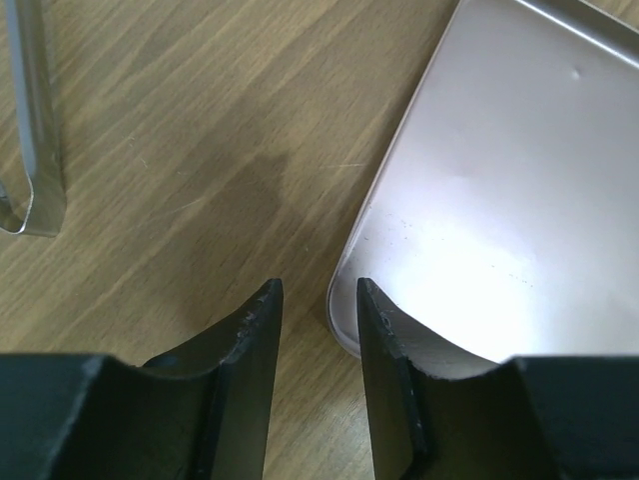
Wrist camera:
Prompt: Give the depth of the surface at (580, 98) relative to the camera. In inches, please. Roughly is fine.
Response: The distance between the lens and the surface at (580, 98) is 7 inches.

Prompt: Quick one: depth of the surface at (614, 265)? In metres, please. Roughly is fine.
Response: The distance between the lens and the surface at (614, 265) is 0.18 metres.

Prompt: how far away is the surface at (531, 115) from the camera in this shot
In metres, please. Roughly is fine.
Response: Relative to the camera, the surface at (531, 115) sits at a depth of 0.18 metres.

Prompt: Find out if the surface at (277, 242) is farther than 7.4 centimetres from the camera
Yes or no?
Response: yes

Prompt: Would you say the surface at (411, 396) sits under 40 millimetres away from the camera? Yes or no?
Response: no

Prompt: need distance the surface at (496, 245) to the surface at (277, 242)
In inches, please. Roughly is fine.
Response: From the surface at (496, 245) to the surface at (277, 242) it is 4 inches.

